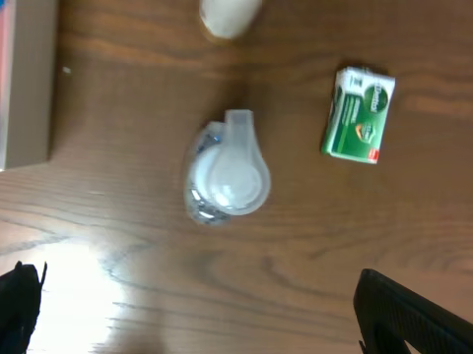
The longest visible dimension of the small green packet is 88 millimeters.
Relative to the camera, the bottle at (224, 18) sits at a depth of 259 millimeters.
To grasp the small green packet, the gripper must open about 54 millimeters.
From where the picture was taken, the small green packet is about 312 millimeters away.
